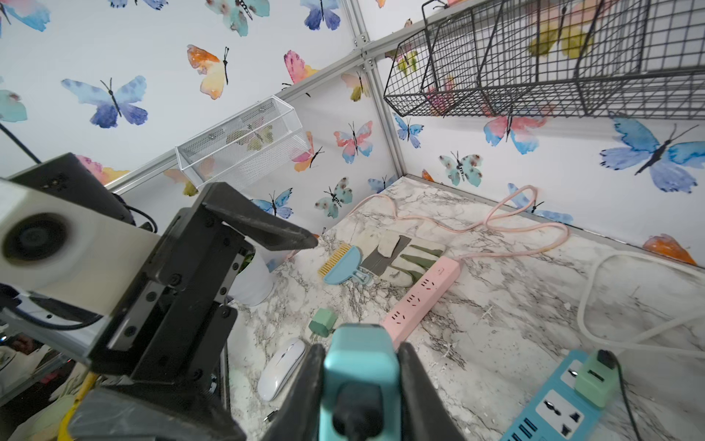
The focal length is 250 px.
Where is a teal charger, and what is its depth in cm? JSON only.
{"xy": [361, 359], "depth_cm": 7.9}
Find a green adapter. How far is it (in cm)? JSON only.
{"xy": [598, 374], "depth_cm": 25.9}
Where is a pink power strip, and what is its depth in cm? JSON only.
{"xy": [407, 313], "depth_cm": 44.7}
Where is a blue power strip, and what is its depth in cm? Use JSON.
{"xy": [559, 417], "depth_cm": 27.8}
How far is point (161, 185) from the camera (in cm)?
62.9
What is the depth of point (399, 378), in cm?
7.7
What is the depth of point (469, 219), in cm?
60.2
